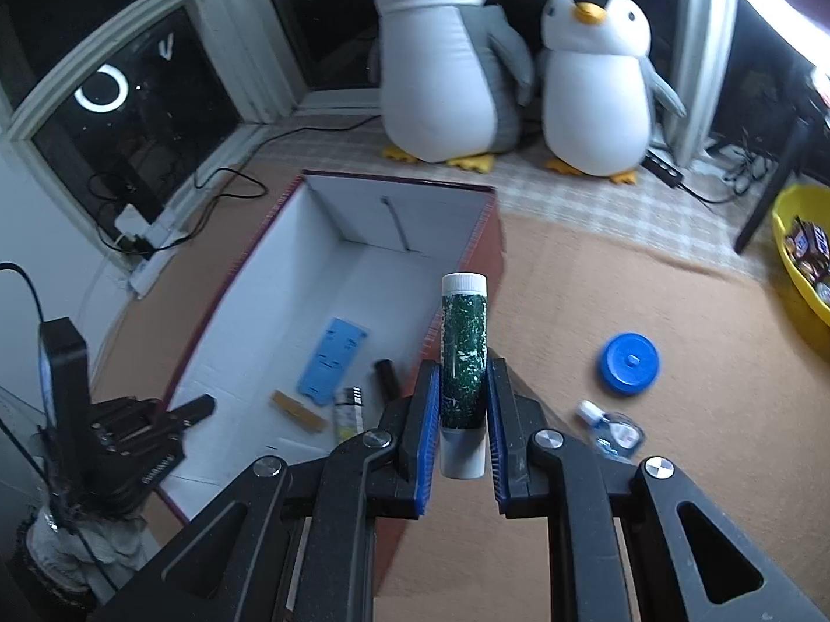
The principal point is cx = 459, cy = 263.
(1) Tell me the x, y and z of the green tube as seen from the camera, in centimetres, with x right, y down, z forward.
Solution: (0.0, 0.4, 12.0)
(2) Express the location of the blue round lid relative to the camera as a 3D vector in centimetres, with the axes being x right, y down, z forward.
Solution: (12.9, 6.5, 25.0)
